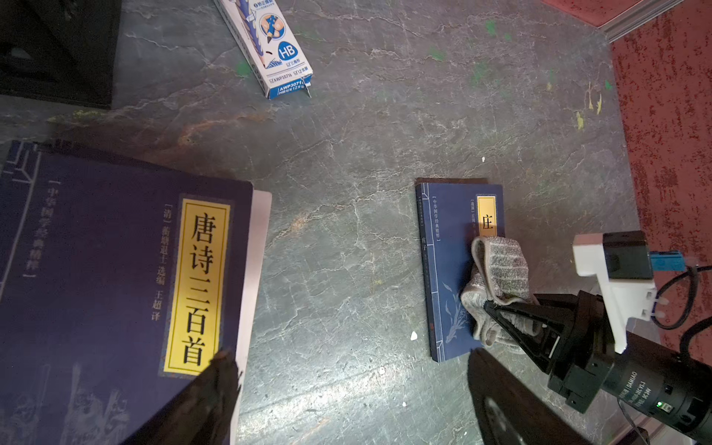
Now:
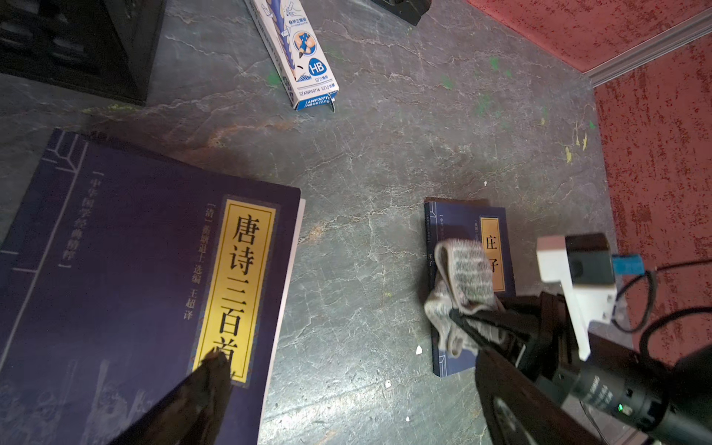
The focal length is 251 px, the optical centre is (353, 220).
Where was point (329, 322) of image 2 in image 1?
[316, 313]
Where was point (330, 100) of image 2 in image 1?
[305, 85]
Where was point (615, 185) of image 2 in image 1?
[636, 149]
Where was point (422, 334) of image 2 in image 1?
[417, 319]
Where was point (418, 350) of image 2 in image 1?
[413, 336]
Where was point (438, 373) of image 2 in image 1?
[436, 358]
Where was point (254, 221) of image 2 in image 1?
[210, 219]
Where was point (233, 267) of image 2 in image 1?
[194, 267]
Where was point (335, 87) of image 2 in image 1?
[308, 70]
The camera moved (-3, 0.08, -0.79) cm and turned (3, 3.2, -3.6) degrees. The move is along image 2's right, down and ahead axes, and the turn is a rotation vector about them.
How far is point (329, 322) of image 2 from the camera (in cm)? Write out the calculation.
In image 1: (316, 313)
Lens distortion: small
Corrected for the turn = (316, 313) rotated by (-3, -3.2, 3.6) degrees = (294, 326)
Disparity in x = 294 - 329 = -35 px
Pixels from centre = 294 - 353 = -59 px
Depth = (focal length · move right - pixels from centre · move ahead) / disparity = (251 · (-3) - (-59) · (-0.79)) / (-35) = (-753 - 46.61) / (-35) = -799.61 / (-35) = 22.8 cm
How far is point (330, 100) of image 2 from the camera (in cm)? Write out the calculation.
In image 1: (305, 85)
Lens distortion: small, but non-square pixels can throw off triangulation
Depth ≈ 25.3 cm
